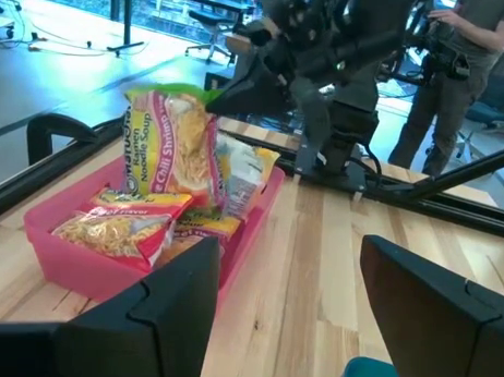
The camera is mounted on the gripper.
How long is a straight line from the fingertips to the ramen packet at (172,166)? 0.272 m
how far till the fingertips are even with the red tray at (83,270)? 0.160 m
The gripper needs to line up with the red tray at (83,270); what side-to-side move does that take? left by 0.164 m
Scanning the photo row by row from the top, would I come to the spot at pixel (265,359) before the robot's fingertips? no
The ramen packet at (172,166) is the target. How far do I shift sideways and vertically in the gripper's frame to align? left by 0.103 m, down by 0.043 m
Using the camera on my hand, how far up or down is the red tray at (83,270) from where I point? down by 0.111 m
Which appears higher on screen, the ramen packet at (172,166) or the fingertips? the ramen packet at (172,166)
